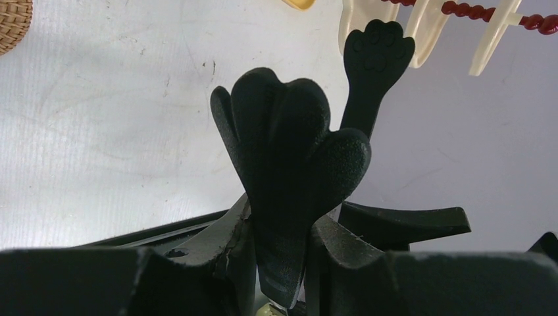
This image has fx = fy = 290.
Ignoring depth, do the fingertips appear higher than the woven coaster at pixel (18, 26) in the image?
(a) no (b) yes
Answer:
a
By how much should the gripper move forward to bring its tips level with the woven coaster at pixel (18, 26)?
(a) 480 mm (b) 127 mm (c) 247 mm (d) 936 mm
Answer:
b
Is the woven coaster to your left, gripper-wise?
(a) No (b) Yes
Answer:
b
